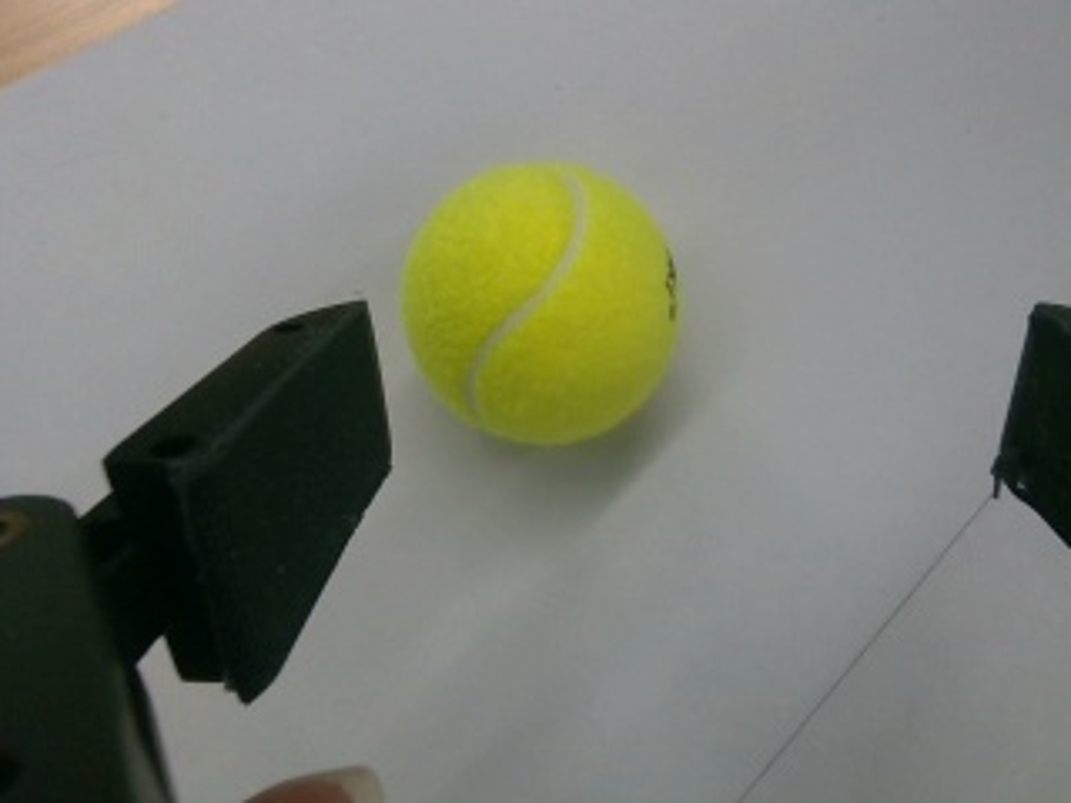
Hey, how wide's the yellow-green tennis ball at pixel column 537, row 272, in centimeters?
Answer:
About 6.0 centimeters across.
